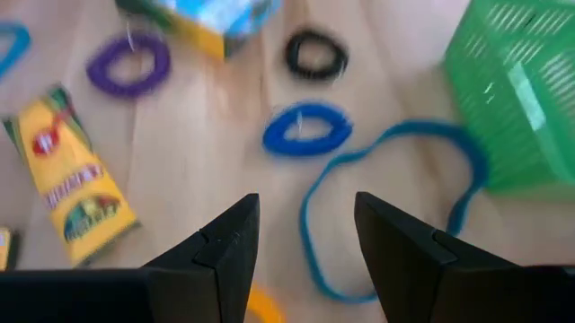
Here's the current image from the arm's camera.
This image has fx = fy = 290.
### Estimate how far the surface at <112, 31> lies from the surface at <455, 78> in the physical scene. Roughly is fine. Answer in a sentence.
It's about 0.26 m.

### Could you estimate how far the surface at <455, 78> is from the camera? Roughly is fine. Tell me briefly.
Around 0.22 m.

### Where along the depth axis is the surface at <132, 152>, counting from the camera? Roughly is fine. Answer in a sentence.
It's about 0.17 m away.

